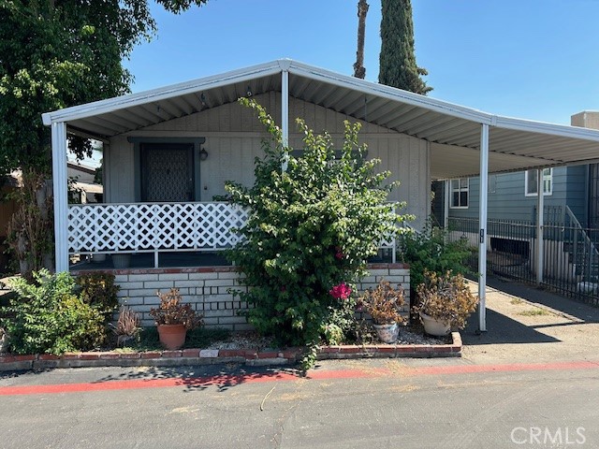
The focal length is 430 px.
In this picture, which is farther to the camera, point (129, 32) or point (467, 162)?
point (467, 162)

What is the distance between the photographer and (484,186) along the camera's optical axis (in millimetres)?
6488

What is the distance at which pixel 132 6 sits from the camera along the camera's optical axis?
29.7ft

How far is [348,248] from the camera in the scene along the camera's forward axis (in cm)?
540

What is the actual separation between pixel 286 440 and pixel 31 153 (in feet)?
20.5

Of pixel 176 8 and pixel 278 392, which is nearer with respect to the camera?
pixel 278 392

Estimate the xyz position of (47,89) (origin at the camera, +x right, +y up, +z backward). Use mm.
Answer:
(-3754, 2013, -6422)

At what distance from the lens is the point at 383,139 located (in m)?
8.61

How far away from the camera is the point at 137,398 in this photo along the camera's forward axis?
4.35 m

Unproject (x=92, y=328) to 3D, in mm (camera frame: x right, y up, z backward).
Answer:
(-2578, -1298, -5367)

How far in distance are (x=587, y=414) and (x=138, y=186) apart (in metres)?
7.63

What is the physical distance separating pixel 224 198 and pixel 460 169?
8.70 metres

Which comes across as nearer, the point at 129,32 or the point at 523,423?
the point at 523,423

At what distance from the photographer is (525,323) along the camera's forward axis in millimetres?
7152

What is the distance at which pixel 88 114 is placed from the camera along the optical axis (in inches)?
230

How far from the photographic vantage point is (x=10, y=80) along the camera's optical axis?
6461 millimetres

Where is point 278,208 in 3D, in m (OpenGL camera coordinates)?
(-0.27, 0.21, -5.49)

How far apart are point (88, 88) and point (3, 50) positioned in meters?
1.26

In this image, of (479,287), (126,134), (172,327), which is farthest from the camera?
(126,134)

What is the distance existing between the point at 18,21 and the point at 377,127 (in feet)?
20.7

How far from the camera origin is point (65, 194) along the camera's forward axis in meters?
5.95

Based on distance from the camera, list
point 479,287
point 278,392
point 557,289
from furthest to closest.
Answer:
point 557,289 → point 479,287 → point 278,392

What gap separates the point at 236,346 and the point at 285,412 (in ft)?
5.85
